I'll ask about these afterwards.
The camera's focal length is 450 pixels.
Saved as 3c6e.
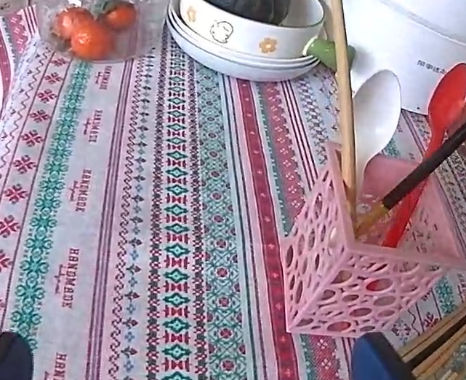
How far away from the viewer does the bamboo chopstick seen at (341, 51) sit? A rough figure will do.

It's 8 inches away.

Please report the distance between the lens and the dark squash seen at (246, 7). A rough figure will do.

The camera is 15 inches from the dark squash seen at (246, 7).

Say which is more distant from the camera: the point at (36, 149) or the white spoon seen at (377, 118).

The point at (36, 149), by depth.

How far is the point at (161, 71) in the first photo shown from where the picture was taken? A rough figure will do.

That's 17 inches.

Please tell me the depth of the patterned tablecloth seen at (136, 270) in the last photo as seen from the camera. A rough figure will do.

About 11 inches.

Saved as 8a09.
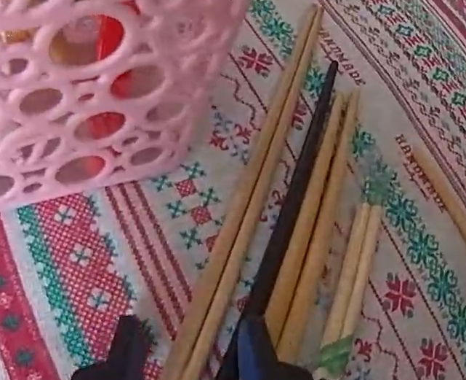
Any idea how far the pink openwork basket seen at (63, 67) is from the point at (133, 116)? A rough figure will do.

Roughly 1 inch.

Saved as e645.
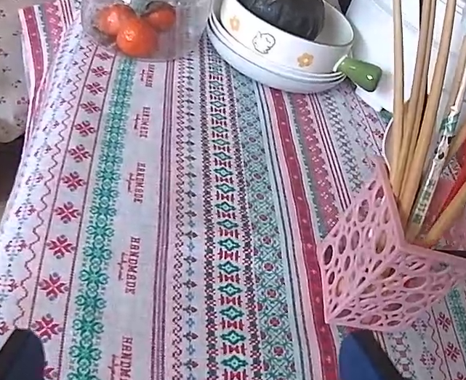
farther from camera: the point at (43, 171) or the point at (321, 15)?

The point at (321, 15) is the more distant one.

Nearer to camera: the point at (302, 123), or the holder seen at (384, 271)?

The holder seen at (384, 271) is nearer.

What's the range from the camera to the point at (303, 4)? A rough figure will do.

That's 17 inches.

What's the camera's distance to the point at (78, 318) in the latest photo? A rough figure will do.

Roughly 10 inches from the viewpoint.

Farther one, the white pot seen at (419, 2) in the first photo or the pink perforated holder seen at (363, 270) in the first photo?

The white pot lies farther out.

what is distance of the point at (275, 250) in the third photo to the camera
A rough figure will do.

About 13 inches from the camera.

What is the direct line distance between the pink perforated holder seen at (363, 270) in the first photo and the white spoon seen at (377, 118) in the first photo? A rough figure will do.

Around 3 inches, point to point.

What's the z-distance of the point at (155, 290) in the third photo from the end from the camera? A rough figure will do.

It's about 11 inches away.

